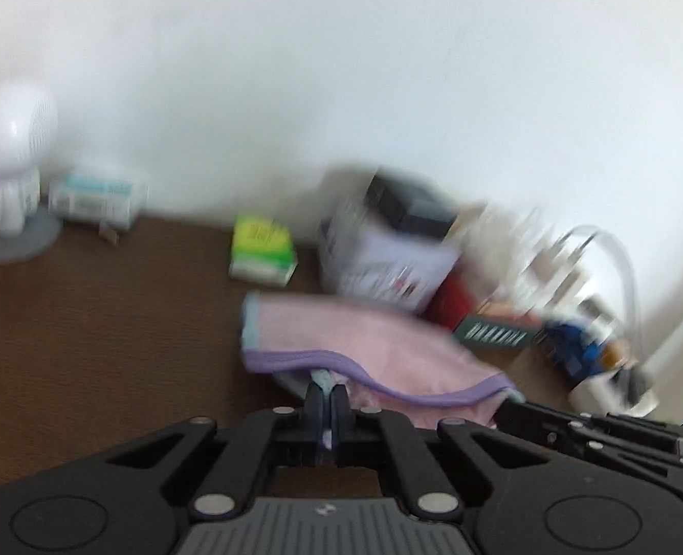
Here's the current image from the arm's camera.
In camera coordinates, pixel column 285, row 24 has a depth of 25.1 centimeters.
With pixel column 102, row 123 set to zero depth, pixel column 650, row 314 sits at 31.6 centimeters.
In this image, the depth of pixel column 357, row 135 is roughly 32.3 centimeters.
